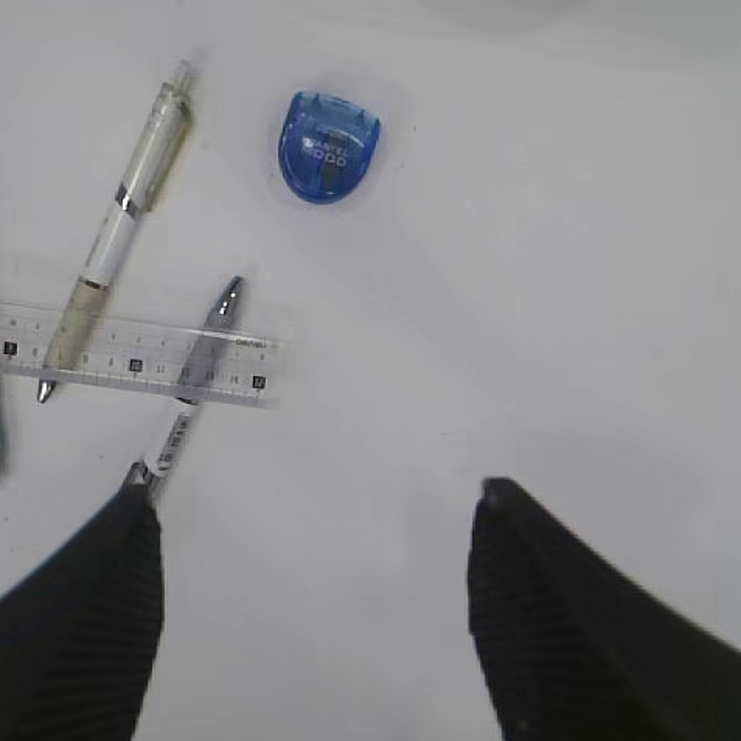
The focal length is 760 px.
How far in front of the end effector tip, along its axis, is the blue pencil sharpener at (328, 148)?
[A] 2 in
[B] 8 in
[C] 4 in
[D] 5 in
=> B
Check: the blue pencil sharpener at (328, 148) lies to the left of the end effector?
[A] Yes
[B] No
=> B
